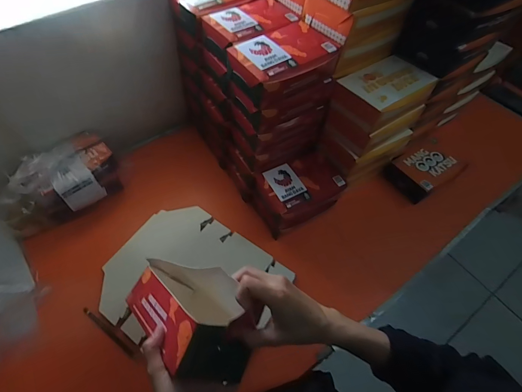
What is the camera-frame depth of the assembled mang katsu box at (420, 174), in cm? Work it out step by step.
Edge pixels: (397, 191), (447, 148)
Actual size parallel to the image plane ≈ 17.1 cm
Apparent size = sqrt((447 - 397)^2 + (191 - 148)^2) = 66 px
Focal length ≈ 310 px
Depth = focal length * actual size / apparent size = 310 * 17.1 / 66 = 80.3 cm
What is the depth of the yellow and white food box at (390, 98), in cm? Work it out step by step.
Edge pixels: (331, 104), (437, 80)
Actual size parallel to the image plane ≈ 21.6 cm
Apparent size = sqrt((437 - 331)^2 + (104 - 80)^2) = 109 px
Depth = focal length * actual size / apparent size = 310 * 21.6 / 109 = 61.4 cm
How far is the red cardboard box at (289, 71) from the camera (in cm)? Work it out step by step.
Edge pixels: (235, 87), (332, 41)
Actual size parallel to the image plane ≈ 19.8 cm
Apparent size = sqrt((332 - 235)^2 + (87 - 41)^2) = 107 px
Depth = focal length * actual size / apparent size = 310 * 19.8 / 107 = 57.4 cm
